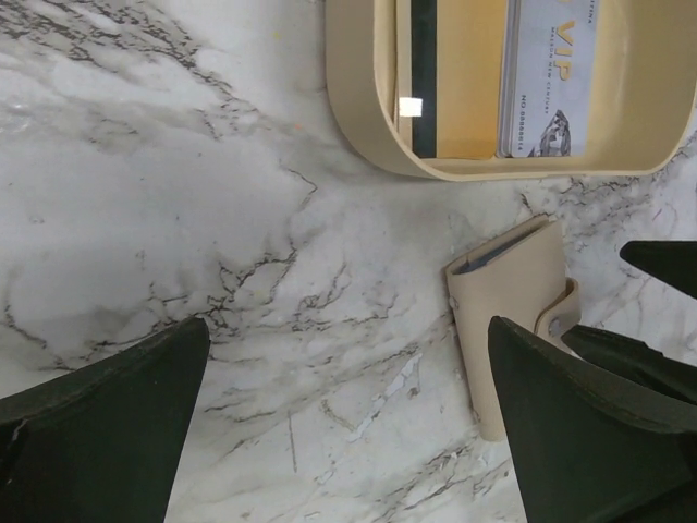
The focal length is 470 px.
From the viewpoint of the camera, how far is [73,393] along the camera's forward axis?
87 mm

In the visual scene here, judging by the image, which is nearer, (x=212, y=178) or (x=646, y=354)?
(x=212, y=178)

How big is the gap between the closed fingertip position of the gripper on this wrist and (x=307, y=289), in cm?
5.1

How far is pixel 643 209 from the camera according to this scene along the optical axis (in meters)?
0.301

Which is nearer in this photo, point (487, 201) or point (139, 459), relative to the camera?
point (139, 459)

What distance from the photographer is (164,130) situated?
0.158 m

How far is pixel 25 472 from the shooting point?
0.070m

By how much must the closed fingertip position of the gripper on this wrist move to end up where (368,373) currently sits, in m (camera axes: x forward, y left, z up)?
(0.072, -0.010, -0.032)

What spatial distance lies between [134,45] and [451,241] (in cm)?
15.2

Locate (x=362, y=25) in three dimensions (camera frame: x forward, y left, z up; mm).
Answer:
(144, -4, 72)

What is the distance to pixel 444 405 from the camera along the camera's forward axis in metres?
0.250

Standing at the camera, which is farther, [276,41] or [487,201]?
[487,201]

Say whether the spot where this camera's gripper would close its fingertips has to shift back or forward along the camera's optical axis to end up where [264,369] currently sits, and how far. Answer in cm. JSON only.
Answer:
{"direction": "forward", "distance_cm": 4.5}

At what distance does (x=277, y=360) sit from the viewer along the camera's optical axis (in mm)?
196

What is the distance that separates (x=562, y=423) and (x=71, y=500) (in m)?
0.091

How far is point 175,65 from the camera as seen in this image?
0.511 ft

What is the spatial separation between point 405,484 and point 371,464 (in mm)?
30

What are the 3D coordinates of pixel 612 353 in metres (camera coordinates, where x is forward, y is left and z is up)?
(0.204, -0.118, -0.041)

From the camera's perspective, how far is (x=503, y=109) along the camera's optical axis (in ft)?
0.697

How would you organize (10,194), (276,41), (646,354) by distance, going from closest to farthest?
(10,194) → (276,41) → (646,354)

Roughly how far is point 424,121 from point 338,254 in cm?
6.6

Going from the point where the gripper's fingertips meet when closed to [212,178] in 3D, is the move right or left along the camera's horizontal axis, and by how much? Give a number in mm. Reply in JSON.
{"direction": "left", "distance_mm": 47}

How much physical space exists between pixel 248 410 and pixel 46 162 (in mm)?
115

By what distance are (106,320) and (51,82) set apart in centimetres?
7.6

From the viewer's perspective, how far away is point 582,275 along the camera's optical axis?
0.931 feet

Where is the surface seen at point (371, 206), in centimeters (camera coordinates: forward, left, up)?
(20.2, -1.0, 2.3)

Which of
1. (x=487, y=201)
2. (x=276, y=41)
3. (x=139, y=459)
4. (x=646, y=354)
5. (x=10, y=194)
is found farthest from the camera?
(x=487, y=201)
